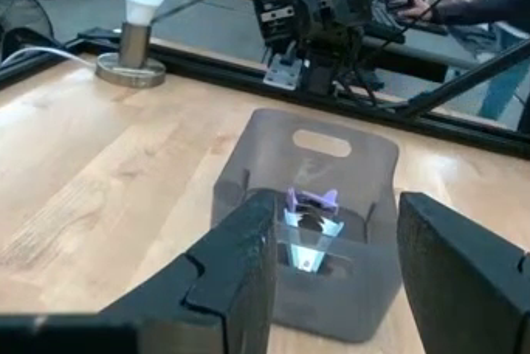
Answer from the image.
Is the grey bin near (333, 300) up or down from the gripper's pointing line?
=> Down.
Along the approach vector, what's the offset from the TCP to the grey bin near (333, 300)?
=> Approx. 0.164 metres.
